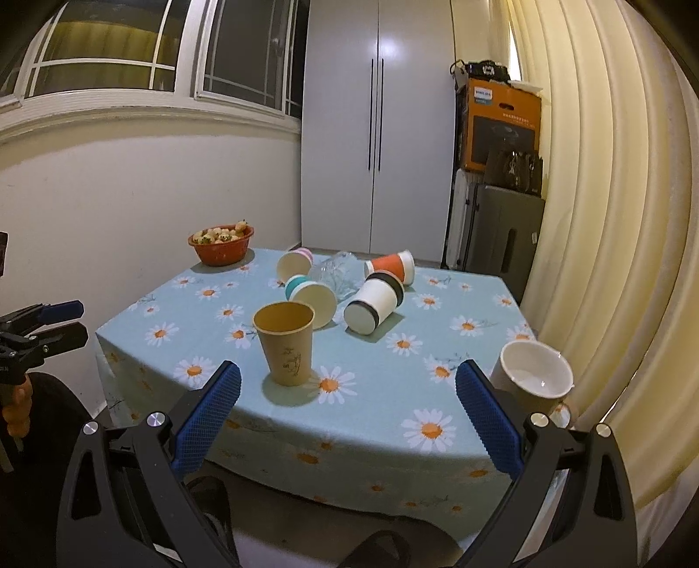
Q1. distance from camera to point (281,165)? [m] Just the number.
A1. 1.52

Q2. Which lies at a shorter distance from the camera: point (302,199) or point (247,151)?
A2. point (247,151)

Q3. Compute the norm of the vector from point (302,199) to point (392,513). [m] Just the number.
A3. 1.83

